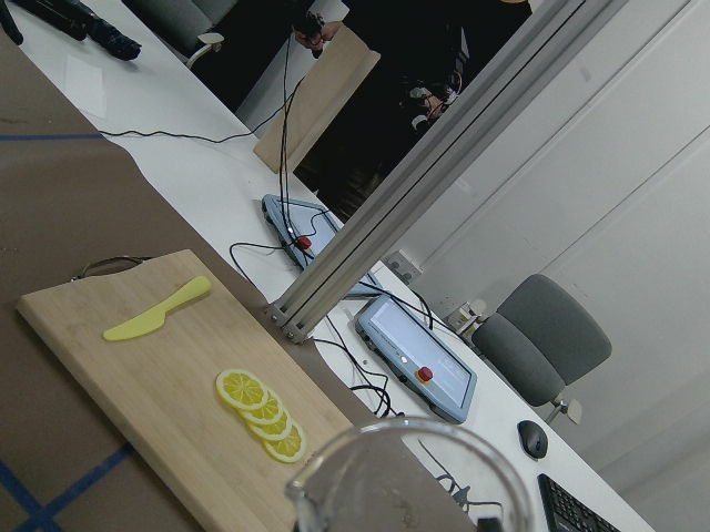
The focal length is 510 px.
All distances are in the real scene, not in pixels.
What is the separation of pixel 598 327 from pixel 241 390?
6.091 ft

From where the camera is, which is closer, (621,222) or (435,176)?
(435,176)

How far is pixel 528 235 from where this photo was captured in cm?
244.1

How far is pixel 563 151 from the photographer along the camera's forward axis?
7.540 feet

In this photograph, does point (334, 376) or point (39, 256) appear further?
point (334, 376)

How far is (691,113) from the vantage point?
2102mm

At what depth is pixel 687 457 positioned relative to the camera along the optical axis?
7.114 ft

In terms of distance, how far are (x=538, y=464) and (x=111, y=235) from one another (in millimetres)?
1018

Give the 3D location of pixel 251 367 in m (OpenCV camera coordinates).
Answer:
(-0.123, 0.121, 0.601)

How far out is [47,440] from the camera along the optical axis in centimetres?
41.3

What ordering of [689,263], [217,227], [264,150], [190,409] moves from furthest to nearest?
[689,263] → [264,150] → [217,227] → [190,409]

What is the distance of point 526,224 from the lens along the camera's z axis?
2431mm

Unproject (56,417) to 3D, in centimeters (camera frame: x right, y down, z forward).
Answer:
(-25.3, 12.9, 43.1)

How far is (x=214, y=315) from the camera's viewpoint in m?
0.620

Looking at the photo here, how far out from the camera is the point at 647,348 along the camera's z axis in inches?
94.29

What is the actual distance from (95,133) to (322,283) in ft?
1.363

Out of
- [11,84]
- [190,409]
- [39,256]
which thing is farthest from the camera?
[11,84]

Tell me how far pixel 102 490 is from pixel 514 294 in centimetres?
195.1

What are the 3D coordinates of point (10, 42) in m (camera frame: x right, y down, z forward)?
(-0.528, -0.339, 0.777)

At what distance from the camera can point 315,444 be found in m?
0.583

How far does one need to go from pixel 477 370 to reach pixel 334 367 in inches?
20.89

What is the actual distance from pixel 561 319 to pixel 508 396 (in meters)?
0.883
